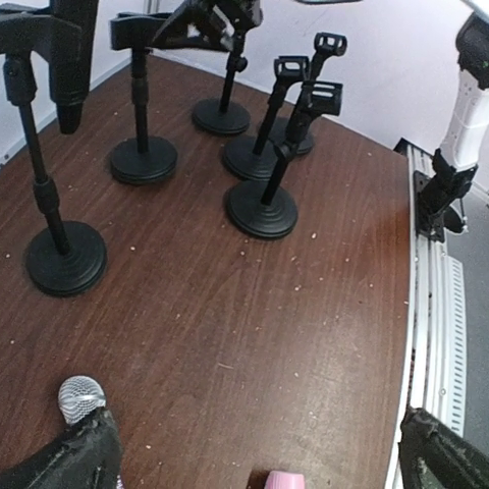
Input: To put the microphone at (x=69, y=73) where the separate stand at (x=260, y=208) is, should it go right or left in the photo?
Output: right
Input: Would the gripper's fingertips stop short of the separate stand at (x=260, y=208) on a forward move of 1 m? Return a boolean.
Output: false
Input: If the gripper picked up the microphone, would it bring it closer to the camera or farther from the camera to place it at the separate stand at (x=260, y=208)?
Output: farther
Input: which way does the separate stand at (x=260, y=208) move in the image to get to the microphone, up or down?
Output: up
